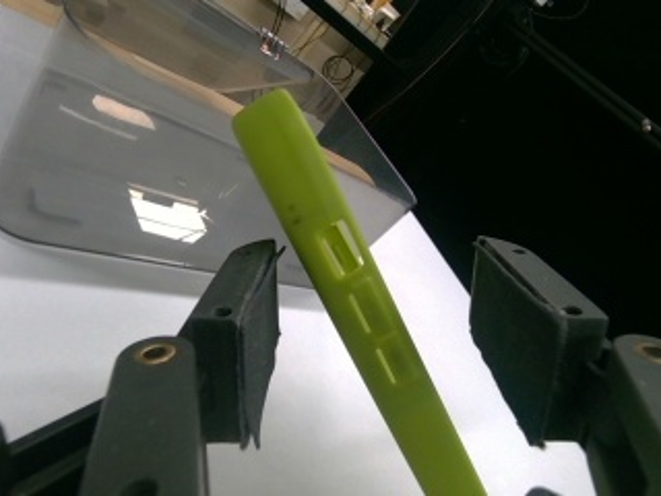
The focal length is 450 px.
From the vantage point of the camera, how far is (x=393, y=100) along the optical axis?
1.444 m

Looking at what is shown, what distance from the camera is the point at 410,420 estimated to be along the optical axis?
0.088 metres

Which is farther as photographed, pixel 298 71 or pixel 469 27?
pixel 469 27

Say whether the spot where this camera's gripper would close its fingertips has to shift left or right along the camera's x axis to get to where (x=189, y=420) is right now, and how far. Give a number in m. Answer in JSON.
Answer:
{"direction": "left", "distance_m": 0.027}

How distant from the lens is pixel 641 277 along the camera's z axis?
1.102m

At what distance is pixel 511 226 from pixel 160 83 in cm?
135.2

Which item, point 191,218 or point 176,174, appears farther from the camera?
point 191,218

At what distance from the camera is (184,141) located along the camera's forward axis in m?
0.189

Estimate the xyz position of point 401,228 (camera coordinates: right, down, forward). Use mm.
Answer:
(95, -26, 594)

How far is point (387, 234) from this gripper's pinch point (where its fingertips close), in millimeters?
429

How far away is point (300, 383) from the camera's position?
256 mm

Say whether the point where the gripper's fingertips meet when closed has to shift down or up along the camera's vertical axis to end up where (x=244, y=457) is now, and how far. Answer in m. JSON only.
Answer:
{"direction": "down", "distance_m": 0.087}

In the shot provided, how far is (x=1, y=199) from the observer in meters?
0.183

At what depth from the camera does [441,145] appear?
63.45 inches

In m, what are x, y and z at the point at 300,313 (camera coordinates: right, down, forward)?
(-0.020, 0.044, 0.304)

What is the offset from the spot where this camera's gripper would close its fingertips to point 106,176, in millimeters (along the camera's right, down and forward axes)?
(-105, -36, 75)

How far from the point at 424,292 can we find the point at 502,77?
123.8 centimetres

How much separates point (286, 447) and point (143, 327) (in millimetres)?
89

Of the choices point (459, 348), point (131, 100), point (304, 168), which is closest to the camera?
point (304, 168)

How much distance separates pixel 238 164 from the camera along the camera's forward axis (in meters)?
0.211

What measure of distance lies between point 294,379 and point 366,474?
6.4cm

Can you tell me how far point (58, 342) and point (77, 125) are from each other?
0.085 meters

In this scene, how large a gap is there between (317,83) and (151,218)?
23.2cm

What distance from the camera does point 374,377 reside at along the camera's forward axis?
0.289 feet

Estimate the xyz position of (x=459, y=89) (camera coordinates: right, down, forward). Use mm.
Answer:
(438, -536, 1511)

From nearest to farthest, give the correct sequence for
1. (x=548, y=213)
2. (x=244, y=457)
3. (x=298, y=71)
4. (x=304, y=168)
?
(x=304, y=168) < (x=244, y=457) < (x=298, y=71) < (x=548, y=213)

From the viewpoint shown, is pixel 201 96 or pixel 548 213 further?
pixel 548 213
